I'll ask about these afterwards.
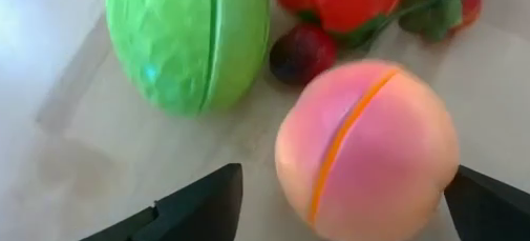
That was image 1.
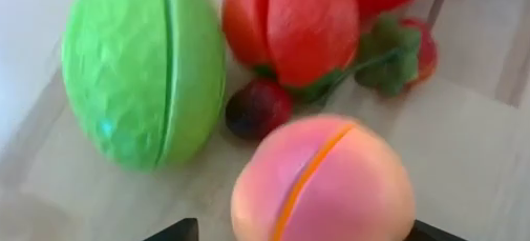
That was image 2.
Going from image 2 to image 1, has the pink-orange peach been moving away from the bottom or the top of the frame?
the bottom

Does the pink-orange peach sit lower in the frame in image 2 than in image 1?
yes

